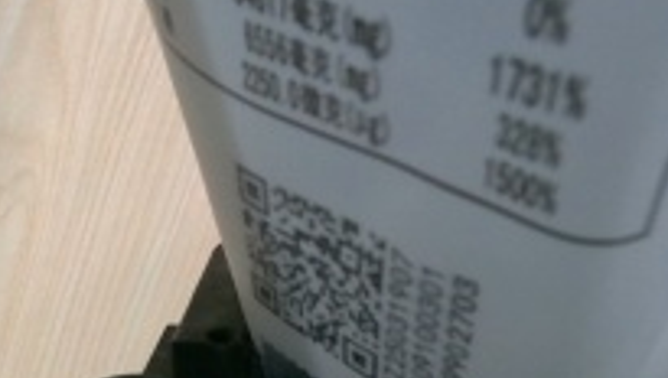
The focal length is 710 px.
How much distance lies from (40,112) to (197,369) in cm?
19.5

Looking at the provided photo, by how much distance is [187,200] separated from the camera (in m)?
0.37

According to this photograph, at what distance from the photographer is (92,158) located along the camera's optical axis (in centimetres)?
28.4

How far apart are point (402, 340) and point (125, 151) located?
0.837 feet

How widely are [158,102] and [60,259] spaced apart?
0.255 feet

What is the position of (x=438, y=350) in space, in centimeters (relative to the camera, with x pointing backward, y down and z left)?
(-6.6, 1.5, -1.0)

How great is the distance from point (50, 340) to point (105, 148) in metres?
0.10

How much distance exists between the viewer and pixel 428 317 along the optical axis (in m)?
0.06

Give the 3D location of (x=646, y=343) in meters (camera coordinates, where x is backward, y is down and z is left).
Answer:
(-0.056, 0.013, -0.025)

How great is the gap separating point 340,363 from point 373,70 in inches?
1.34

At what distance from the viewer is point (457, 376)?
0.07 meters

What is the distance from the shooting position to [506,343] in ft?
0.20

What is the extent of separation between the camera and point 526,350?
6.0 centimetres

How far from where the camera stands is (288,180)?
0.208ft

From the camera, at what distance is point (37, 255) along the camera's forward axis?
0.28 metres

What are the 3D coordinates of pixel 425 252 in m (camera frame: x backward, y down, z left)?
(-0.060, 0.005, -0.008)

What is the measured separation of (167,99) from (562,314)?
0.902ft

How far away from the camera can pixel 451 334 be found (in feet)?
0.21
